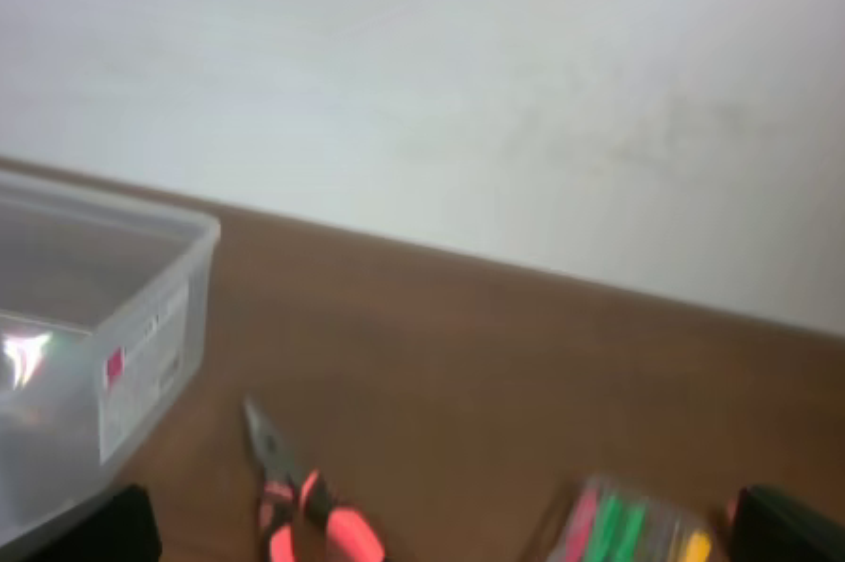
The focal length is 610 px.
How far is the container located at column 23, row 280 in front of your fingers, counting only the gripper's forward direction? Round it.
29 cm in the pointing direction.
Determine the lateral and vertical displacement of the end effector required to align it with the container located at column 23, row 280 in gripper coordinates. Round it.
It's 27 cm to the left and 9 cm down in the gripper's frame.
